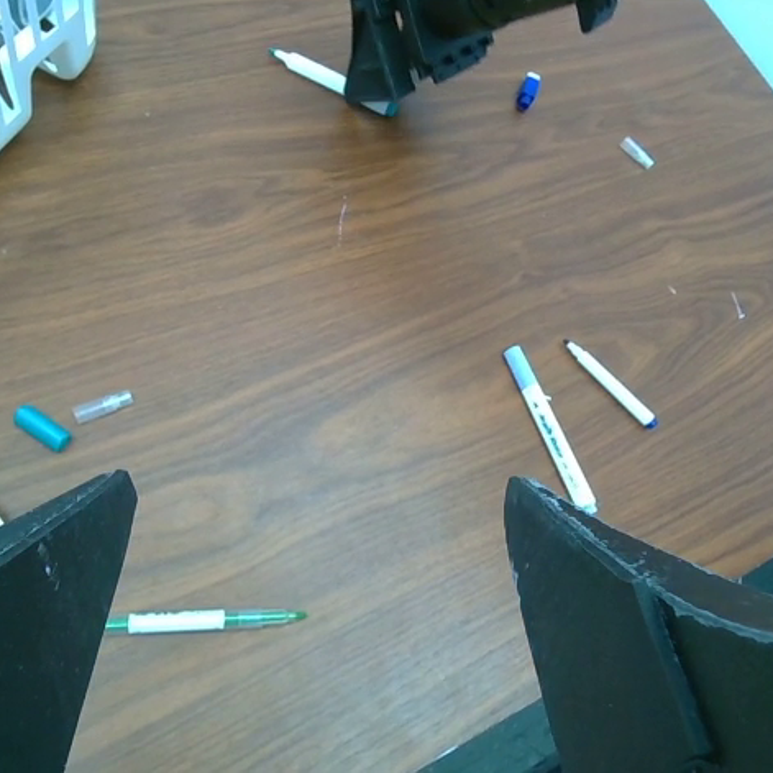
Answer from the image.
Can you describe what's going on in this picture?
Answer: Several markers and loose caps are scattered across a brown wood-grain table. A black robotic gripper at the top is over a white marker with teal ends, while two dark gripper fingers frame the bottom of the view. Part of a white slatted plastic item shows in the upper left corner.
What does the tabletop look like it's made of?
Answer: Wood or wood-look laminate
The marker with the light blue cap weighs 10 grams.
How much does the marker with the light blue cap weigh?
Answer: The marker with the light blue cap weighs 10 grams.
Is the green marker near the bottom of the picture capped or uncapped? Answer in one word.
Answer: Uncapped
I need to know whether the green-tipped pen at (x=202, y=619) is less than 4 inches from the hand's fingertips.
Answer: no
